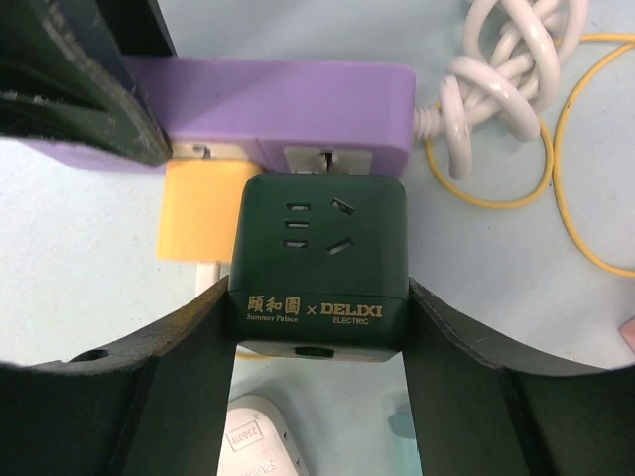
Query: How far does the spot at (514,332) lie from the point of view of this shot (millimeters)? Digits only.
Result: 175
Query: What depth would a depth sensor at the camera report for the spot at (28,329) (millimeters)? Digits only.
Result: 187
Query: At what distance from the camera does the spot at (550,205) appear (millimeters)? Digits only.
Result: 179
Query: How far into the scene is the spot at (89,299), counting from the camera (millimeters)? Digits only.
Result: 187
Query: Which is at a greater distance from the camera, the spot at (615,319) or the spot at (90,22)?
Result: spot at (615,319)
